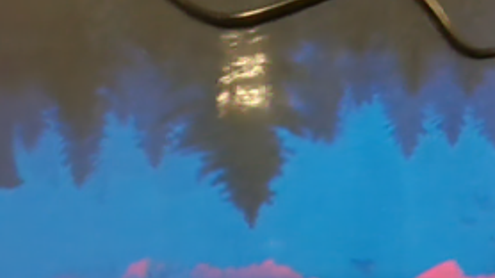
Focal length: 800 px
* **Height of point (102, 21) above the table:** 0.0 centimetres
